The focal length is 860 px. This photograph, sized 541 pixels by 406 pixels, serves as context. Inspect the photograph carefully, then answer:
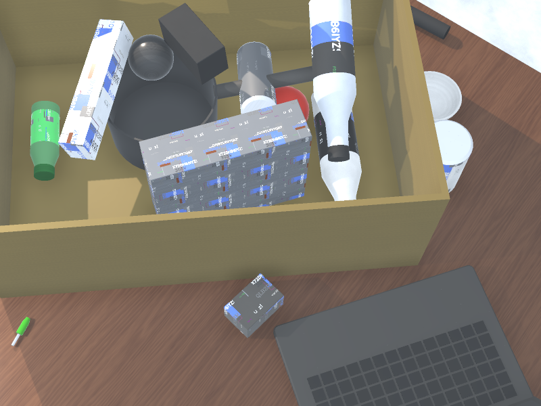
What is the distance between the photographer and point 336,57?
118.4 cm

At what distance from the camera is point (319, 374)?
3.825ft

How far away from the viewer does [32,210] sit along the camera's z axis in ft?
4.171

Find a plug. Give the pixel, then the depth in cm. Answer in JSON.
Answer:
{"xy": [21, 329], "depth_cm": 118.5}

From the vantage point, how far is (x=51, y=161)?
1.273 metres

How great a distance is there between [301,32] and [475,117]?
308 millimetres

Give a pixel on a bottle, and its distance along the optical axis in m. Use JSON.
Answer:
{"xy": [44, 139], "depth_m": 1.276}

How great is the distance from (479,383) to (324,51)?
50.1 cm

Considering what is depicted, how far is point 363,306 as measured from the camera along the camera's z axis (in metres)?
1.210

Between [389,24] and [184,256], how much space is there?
46.9cm

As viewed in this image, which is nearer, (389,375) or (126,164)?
(389,375)

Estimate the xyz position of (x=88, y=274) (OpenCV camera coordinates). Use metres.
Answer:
(-0.247, 0.097, 1.164)

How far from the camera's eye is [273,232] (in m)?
1.095

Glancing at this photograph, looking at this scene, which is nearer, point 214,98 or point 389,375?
point 389,375

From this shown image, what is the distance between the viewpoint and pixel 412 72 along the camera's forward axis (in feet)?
3.806

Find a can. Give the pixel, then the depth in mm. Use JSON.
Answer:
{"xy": [255, 77], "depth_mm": 1248}

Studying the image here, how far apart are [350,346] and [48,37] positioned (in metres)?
0.654

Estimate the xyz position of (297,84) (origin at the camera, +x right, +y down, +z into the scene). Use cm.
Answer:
(4.4, -19.0, 137.9)

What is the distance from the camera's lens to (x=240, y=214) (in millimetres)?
1038

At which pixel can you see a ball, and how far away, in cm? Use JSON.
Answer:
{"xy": [150, 57], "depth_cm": 122.9}

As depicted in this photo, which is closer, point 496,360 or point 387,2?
point 496,360
